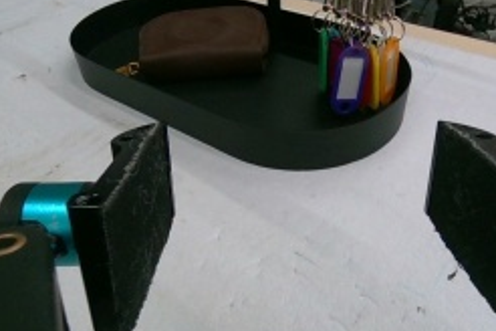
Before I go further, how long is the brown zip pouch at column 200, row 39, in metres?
0.104 m.
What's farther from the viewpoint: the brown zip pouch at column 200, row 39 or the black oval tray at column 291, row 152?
The brown zip pouch.
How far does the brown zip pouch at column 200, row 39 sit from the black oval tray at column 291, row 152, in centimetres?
14.8 cm.
